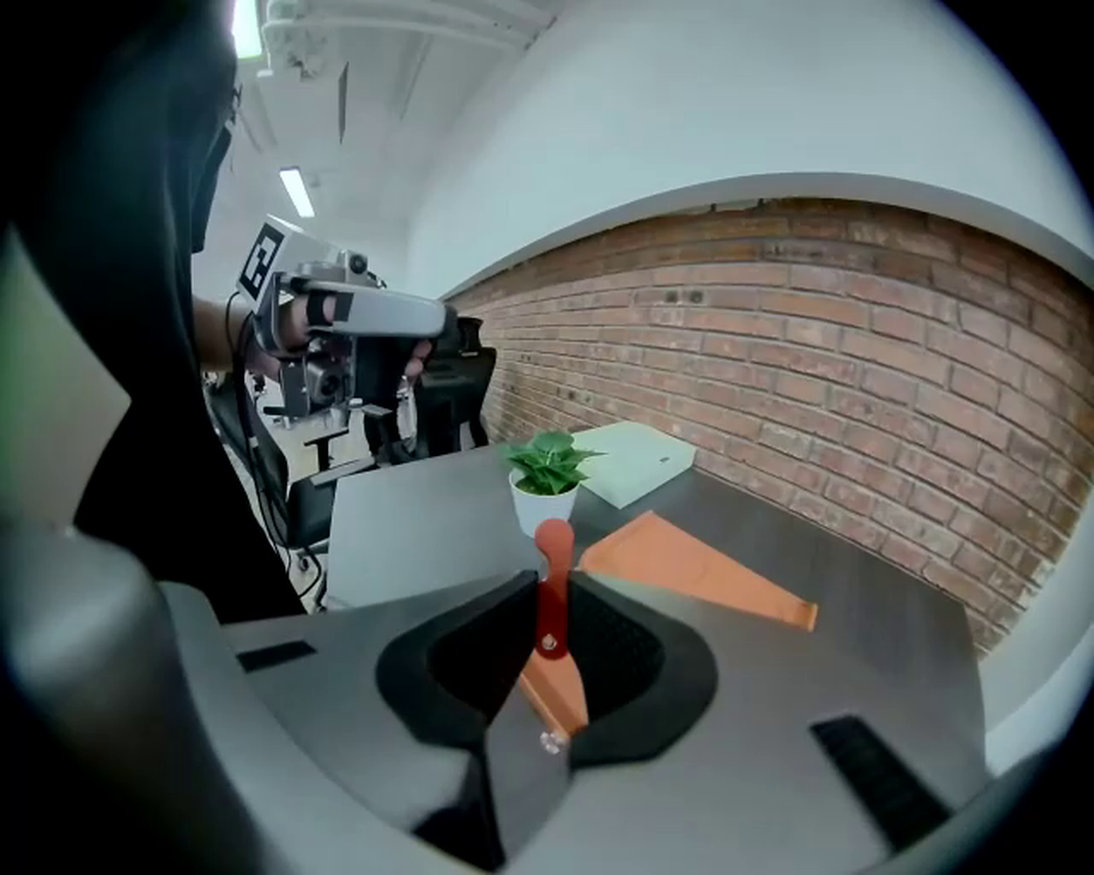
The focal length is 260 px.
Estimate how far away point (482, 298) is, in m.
1.61
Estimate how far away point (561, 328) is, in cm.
103.5
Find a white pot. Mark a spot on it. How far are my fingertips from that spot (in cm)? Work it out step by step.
Where the fingertips would meet: pixel (532, 559), depth ≈ 10.7 cm
White pot: pixel (534, 508), depth ≈ 37.5 cm
Ahead = object depth − fingertip depth = 37.5 − 10.7 = 26.8 cm
Right of the fingertips ≈ -1.4 cm
Down from the fingertips ≈ 5.1 cm
Straight-line distance = √(ahead² + right² + down²) = √(26.8² + (-1.4)² + 5.1²) = 27.3 cm
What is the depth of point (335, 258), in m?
0.16
